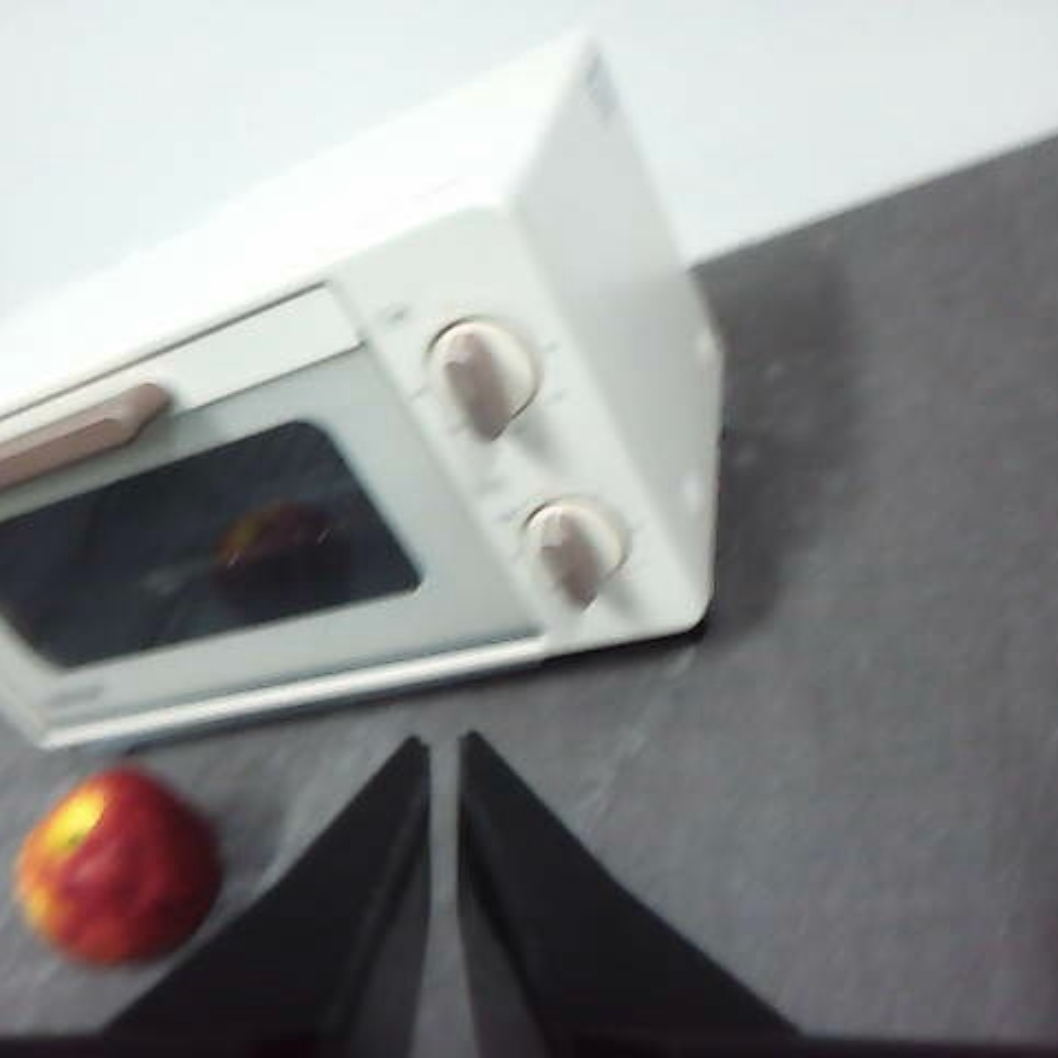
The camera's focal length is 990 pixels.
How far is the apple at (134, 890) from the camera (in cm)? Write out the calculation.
Physical size ~ 7.4 cm
Opposite edges: (52, 808), (183, 939)
Apparent size = sqrt((183 - 52)**2 + (939 - 808)**2) = 185 px
Depth = focal length * physical size / apparent size = 990 * 7.4 / 185 = 39.6 cm
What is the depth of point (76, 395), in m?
0.37
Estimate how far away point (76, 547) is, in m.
0.43
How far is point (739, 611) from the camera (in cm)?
40.3
